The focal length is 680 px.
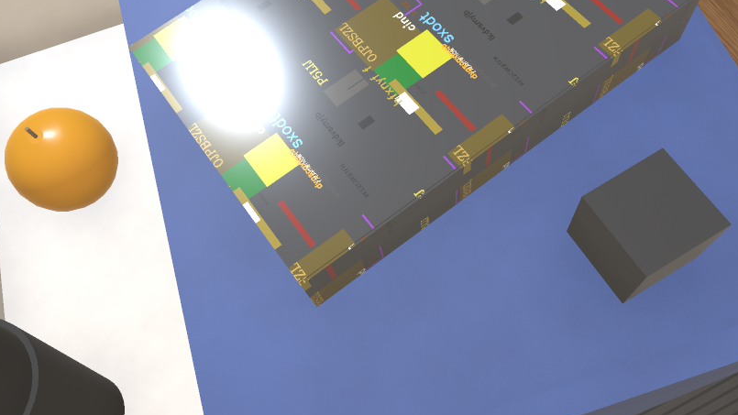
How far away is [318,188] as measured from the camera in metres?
0.276

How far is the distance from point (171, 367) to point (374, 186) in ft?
0.736

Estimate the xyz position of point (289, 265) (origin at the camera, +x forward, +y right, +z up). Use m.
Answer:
(0.265, -0.031, -0.023)

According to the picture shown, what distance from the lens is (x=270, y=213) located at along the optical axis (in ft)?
0.900

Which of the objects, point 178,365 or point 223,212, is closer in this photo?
point 223,212

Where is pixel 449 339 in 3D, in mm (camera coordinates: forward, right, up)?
(281, 34, -55)

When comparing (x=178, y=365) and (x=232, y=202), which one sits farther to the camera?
(x=178, y=365)

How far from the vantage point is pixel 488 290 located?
0.288 m

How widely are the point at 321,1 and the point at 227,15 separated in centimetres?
4.4

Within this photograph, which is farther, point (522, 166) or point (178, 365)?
point (178, 365)

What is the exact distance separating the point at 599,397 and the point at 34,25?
1.548ft

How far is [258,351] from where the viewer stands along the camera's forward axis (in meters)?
0.289

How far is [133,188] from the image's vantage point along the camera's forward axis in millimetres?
477

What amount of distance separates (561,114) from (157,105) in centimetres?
19.8

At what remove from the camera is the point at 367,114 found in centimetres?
28.7

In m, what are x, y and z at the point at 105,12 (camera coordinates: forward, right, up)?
(0.521, -0.202, 0.150)

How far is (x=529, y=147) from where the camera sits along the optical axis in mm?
307

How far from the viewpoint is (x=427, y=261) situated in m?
0.296

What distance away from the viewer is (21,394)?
15.45 inches

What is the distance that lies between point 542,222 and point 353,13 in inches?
4.99

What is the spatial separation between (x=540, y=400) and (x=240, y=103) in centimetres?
17.7
